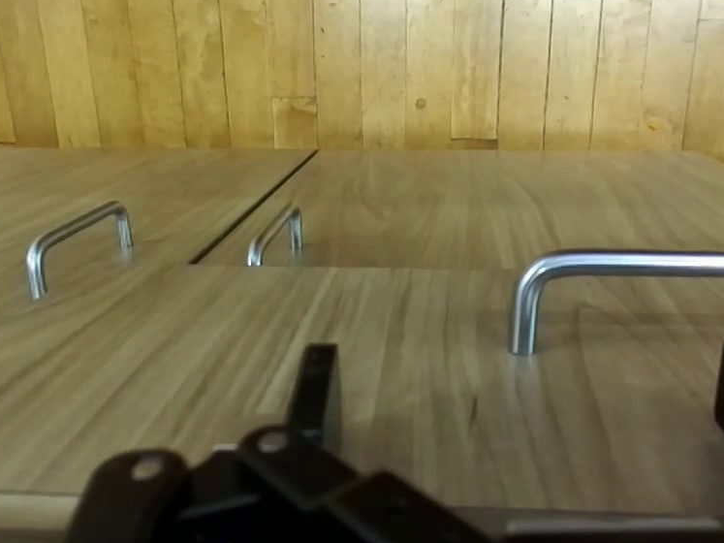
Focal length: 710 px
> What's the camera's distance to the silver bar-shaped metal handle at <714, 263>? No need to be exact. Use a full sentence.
The scene depth at the silver bar-shaped metal handle at <714, 263> is 8 in.
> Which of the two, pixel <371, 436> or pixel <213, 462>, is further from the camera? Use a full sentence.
In this photo, of pixel <371, 436> and pixel <213, 462>, the more distant one is pixel <371, 436>.
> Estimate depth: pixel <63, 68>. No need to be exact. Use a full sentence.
From where the picture was taken, pixel <63, 68> is about 35 in away.
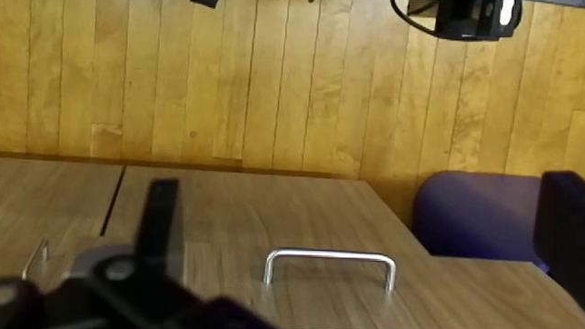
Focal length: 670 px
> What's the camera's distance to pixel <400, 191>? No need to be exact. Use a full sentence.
The scene depth at pixel <400, 191> is 51 in.
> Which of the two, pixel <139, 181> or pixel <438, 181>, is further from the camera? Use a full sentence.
In this photo, of pixel <139, 181> and pixel <438, 181>, the more distant one is pixel <438, 181>.
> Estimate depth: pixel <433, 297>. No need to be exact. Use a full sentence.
From where the picture was taken, pixel <433, 297> is about 30 in away.
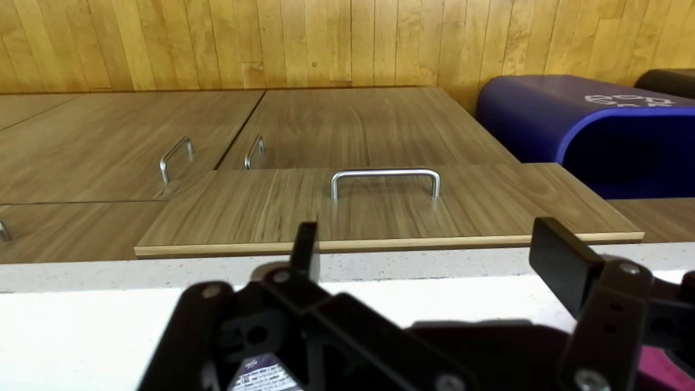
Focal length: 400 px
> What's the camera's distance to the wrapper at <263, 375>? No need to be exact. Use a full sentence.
The scene depth at the wrapper at <263, 375> is 12 in.
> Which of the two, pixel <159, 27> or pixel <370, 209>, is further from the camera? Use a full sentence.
In this photo, of pixel <159, 27> and pixel <370, 209>, the more distant one is pixel <159, 27>.
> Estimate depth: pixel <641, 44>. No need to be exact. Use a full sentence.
From where the picture was taken, pixel <641, 44> is about 40 in away.
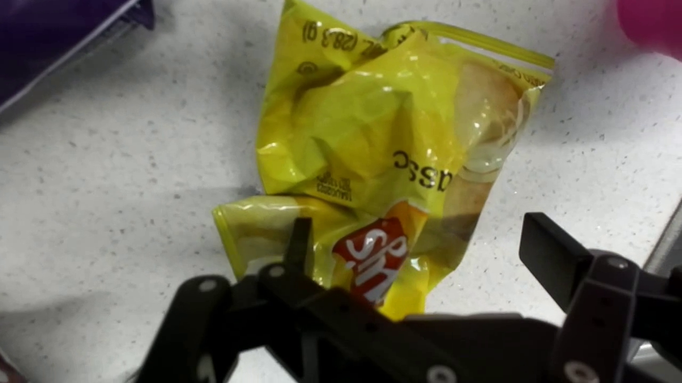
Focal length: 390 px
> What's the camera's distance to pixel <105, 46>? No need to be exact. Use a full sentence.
The scene depth at pixel <105, 46> is 5 in.
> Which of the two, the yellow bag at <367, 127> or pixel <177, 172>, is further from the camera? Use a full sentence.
In this photo, of the yellow bag at <367, 127> and pixel <177, 172>, the more distant one is pixel <177, 172>.
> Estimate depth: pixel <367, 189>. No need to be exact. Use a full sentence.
From where the picture was taken, pixel <367, 189> is about 6 in away.
